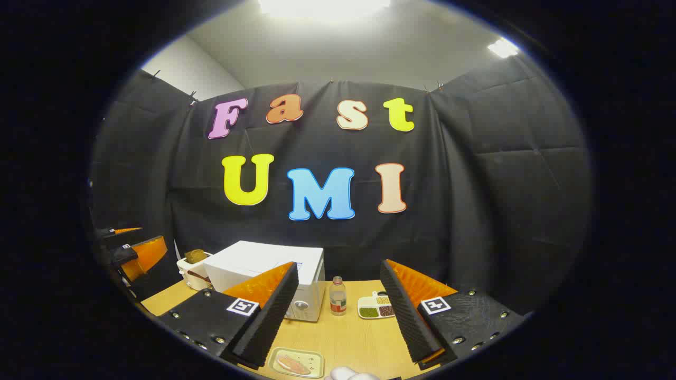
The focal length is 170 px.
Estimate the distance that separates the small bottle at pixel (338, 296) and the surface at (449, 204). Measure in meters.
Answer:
About 0.767 m.
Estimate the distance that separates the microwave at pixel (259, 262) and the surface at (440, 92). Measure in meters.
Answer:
About 1.383 m.
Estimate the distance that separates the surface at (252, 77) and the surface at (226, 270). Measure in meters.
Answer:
About 2.607 m.
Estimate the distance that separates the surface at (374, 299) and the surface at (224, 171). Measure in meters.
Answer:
About 1.052 m.
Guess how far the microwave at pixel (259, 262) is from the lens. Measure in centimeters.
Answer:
The depth is 47.4 cm.
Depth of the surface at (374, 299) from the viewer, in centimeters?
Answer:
It's about 55.0 cm away.
